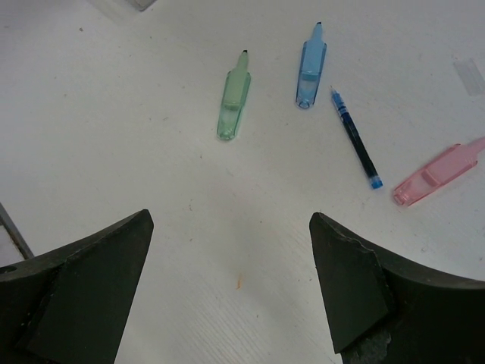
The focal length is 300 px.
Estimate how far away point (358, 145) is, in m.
0.300
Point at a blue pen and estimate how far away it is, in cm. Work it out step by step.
Location: (314, 51)
Endpoints: (301, 63), (322, 67)
Size in the image = √((322 − 301)² + (67 − 63)²) = 21 px
Physical size ≈ 2.3 cm
Depth = focal length × physical size / size in the image = 300 × 2.3 / 21 = 32.9 cm
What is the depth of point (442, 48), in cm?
32.8
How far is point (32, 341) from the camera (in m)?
0.068
